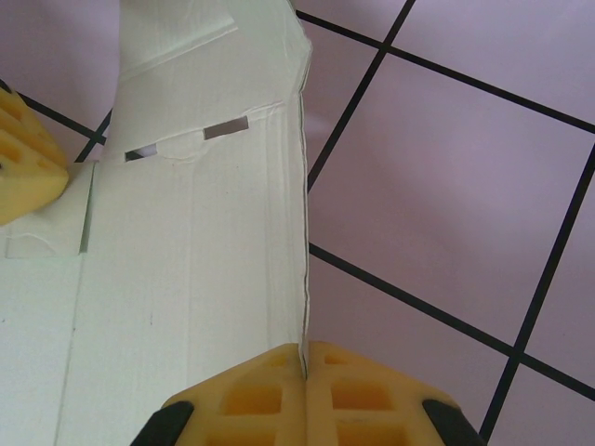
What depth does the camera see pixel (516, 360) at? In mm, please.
roughly 134 mm
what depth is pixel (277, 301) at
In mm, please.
roughly 127 mm
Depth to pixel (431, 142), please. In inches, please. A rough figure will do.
roughly 6 in
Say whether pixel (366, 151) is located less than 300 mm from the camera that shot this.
yep
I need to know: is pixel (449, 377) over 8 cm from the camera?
yep
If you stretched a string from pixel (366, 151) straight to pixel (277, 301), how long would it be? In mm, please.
roughly 76 mm
